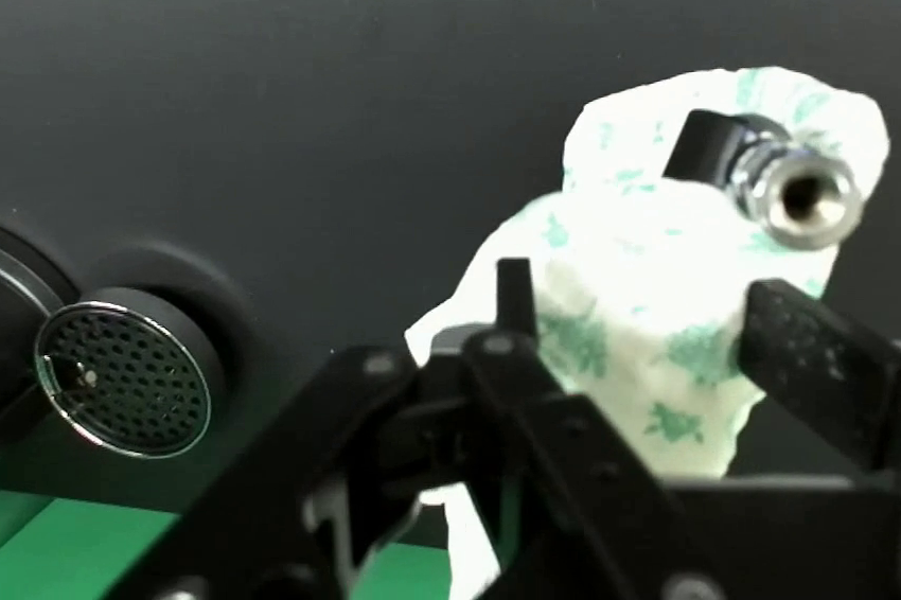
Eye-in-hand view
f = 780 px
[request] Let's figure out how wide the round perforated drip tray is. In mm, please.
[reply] The round perforated drip tray: about 88 millimetres.
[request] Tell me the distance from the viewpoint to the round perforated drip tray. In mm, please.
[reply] Depth: 369 millimetres.
